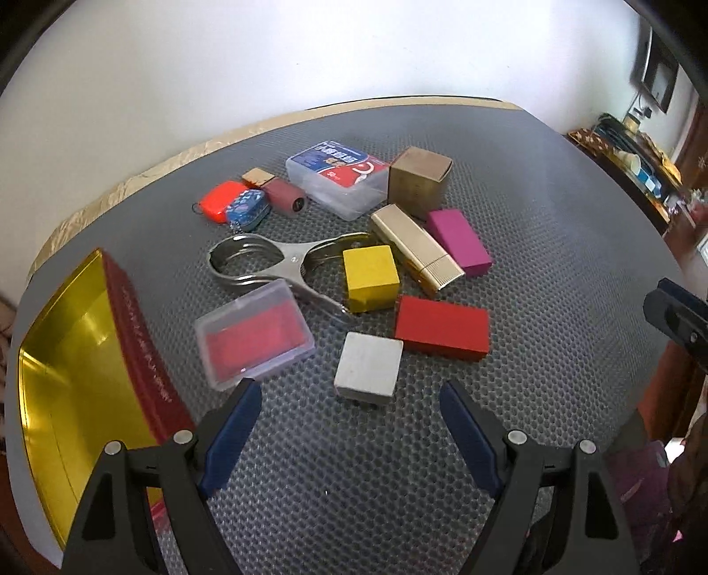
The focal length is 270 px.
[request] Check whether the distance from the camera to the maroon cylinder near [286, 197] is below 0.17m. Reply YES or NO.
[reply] NO
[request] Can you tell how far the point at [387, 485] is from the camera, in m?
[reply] I'd estimate 0.138m.
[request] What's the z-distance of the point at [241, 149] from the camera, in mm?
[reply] 352mm or so.
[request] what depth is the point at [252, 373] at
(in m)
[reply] Maybe 0.177m.
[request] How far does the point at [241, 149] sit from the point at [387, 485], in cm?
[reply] ~45.6cm
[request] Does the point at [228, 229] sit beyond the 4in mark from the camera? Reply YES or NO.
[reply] YES
